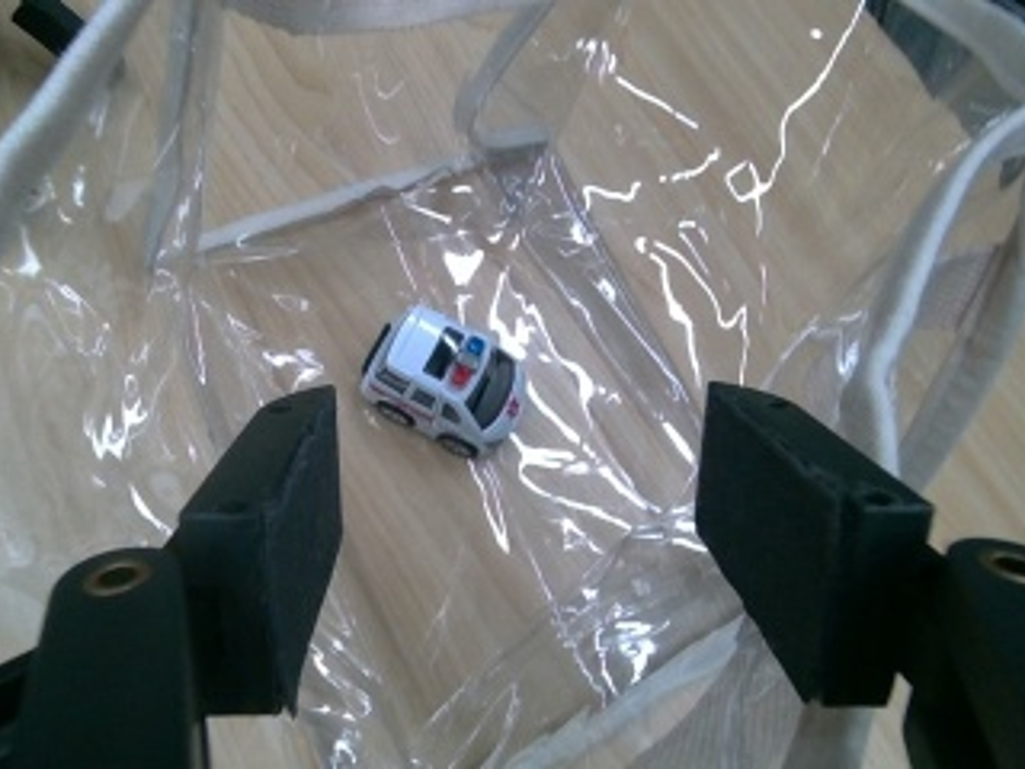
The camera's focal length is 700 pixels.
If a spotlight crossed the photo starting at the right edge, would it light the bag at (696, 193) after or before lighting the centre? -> before
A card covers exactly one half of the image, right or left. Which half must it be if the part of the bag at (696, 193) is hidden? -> right
